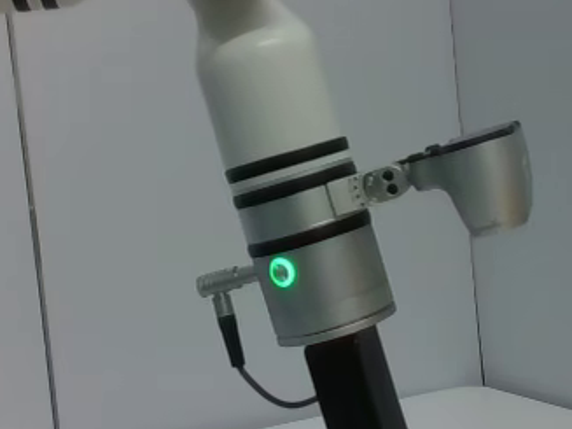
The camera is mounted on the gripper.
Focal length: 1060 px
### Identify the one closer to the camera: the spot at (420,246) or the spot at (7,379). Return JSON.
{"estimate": "spot at (7,379)"}

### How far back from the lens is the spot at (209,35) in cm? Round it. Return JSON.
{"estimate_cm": 47}

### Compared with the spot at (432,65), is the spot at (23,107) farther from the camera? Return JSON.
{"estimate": false}

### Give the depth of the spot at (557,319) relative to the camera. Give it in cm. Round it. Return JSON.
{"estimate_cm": 89}

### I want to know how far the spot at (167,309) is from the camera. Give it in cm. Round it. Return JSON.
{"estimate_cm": 89}

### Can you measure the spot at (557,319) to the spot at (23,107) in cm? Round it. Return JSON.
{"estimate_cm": 47}

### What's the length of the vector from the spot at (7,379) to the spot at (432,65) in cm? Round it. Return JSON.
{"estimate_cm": 46}

